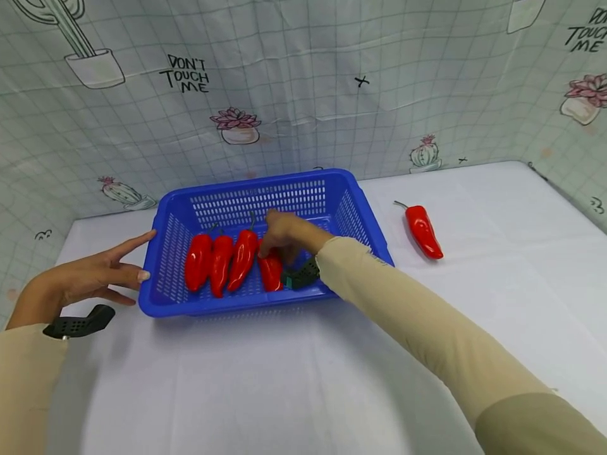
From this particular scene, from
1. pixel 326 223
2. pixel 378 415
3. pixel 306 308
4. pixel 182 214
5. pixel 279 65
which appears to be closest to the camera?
pixel 378 415

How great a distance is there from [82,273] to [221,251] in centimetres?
21.2

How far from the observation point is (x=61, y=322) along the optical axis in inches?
13.29

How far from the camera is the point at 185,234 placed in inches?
21.74

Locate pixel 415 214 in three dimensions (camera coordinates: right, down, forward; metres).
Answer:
(0.206, -0.026, 0.590)

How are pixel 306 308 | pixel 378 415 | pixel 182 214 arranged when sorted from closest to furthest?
pixel 378 415 < pixel 306 308 < pixel 182 214

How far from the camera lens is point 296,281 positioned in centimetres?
39.9

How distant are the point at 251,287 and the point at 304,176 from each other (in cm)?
24.3

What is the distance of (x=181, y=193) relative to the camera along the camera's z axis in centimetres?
54.6

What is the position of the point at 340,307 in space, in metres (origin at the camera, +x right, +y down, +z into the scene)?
(0.058, 0.142, 0.494)

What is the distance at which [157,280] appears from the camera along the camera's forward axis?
43.2cm

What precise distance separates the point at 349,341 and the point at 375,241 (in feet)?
0.549

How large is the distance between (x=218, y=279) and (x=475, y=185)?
1.841ft

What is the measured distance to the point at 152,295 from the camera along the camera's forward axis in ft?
1.341

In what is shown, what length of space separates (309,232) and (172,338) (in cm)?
28.3

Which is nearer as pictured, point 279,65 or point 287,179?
point 279,65

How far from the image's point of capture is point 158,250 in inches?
17.95

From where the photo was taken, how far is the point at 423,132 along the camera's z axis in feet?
1.968

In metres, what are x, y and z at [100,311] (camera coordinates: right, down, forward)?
(-0.247, 0.114, 0.357)

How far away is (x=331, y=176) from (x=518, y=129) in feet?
1.337

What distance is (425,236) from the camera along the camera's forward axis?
21.84 inches

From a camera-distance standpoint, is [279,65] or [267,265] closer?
[279,65]

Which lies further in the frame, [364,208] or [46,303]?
[364,208]
